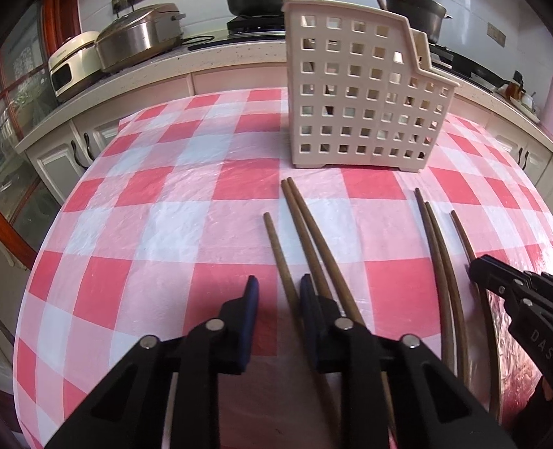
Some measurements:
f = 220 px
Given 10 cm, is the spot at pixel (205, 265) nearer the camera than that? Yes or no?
no
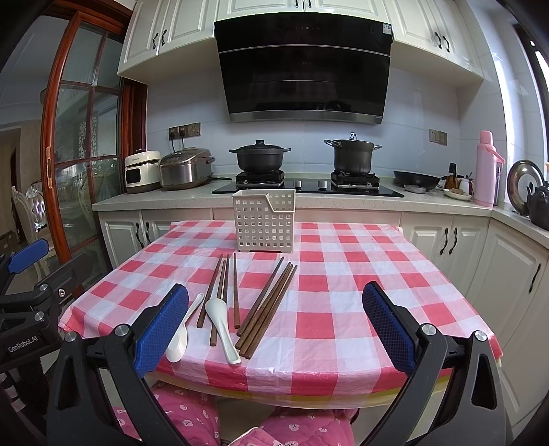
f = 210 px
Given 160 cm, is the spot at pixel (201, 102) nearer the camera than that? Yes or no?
yes
